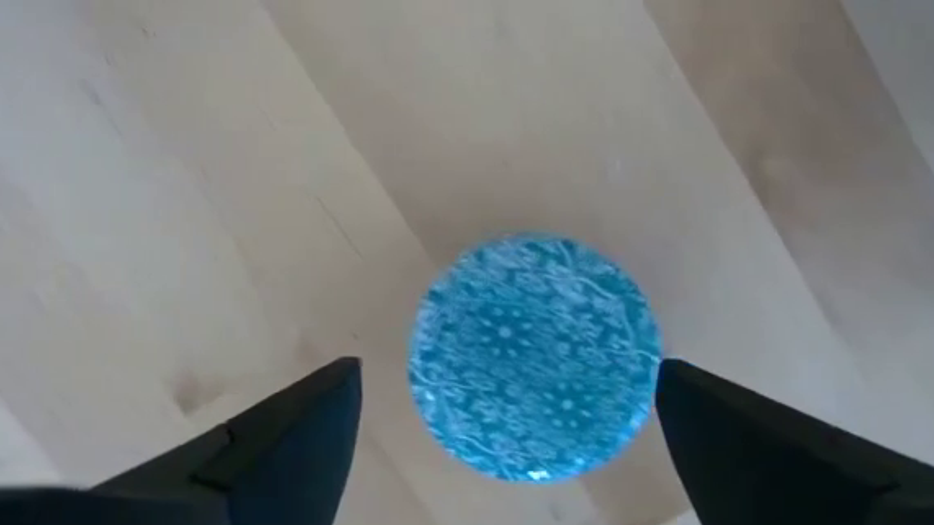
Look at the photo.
**Question:** How far ahead of the fingertips, along the gripper's axis, is the small round blue-patterned pot at pixel 534,360?
**Answer:** ~15mm.

**Question:** For the small round blue-patterned pot at pixel 534,360, what's the left/right correction for the gripper?
**Answer:** Right by 5mm.

